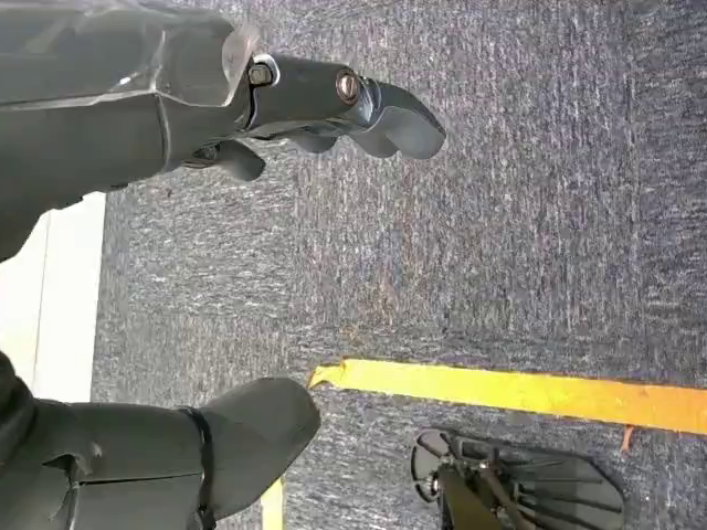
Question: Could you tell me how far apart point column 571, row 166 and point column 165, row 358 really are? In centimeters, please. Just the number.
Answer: 83.8

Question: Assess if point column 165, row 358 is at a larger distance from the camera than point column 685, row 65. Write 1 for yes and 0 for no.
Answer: 1

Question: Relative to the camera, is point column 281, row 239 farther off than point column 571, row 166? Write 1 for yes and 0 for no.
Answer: 1

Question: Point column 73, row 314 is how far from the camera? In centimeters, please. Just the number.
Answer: 111.7

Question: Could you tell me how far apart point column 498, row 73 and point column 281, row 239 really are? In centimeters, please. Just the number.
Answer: 42.5

